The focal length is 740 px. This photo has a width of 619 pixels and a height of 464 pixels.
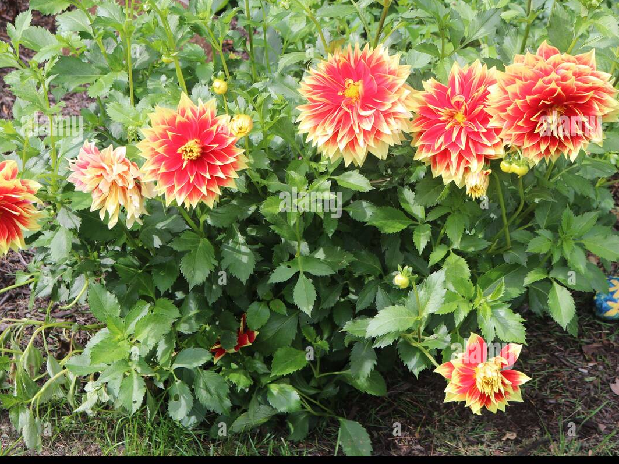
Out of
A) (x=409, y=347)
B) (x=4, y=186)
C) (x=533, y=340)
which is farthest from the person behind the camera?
(x=533, y=340)

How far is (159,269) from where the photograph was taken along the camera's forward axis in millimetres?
2220

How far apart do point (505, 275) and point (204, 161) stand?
40.2 inches

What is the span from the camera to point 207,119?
178cm

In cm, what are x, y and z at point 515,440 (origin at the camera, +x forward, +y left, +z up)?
(249, -69, -70)

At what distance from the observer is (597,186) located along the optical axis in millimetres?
2754

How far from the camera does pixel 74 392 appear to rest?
8.18 ft

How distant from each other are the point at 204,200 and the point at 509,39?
1.04 meters

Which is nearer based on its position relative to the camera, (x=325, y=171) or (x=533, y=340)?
(x=325, y=171)

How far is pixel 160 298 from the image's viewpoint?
7.37ft

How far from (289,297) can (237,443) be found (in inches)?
22.4

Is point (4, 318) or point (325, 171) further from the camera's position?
point (4, 318)

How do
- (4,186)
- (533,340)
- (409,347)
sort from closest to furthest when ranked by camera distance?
(4,186) < (409,347) < (533,340)

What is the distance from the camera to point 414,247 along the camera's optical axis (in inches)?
91.6

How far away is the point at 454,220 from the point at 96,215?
103 cm

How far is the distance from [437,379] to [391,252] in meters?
0.70

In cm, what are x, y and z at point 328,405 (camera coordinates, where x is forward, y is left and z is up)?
(253, -7, -59)

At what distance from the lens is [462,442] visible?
2.49m

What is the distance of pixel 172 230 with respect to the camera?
84.2 inches

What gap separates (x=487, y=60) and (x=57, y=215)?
1297mm

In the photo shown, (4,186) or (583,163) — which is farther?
(583,163)

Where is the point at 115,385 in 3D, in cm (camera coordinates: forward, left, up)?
(210, 55, -43)

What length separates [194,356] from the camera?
6.97ft
